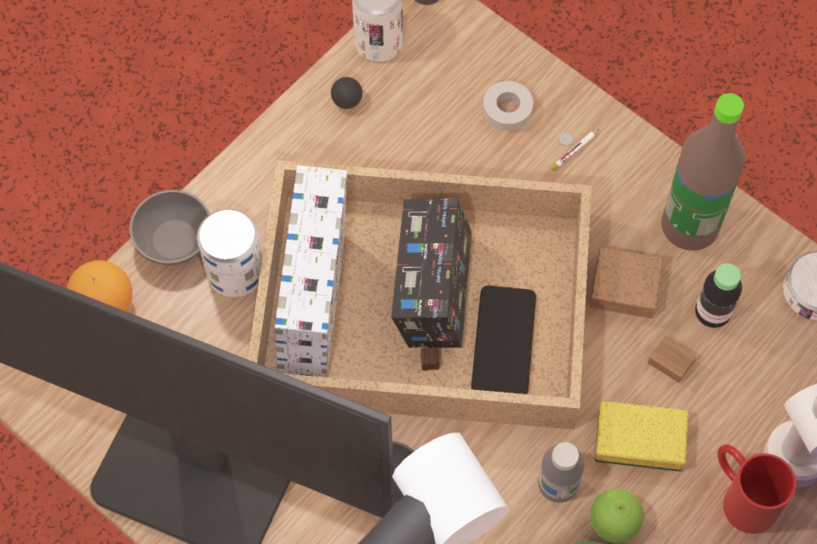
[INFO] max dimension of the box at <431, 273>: 0.6 ft
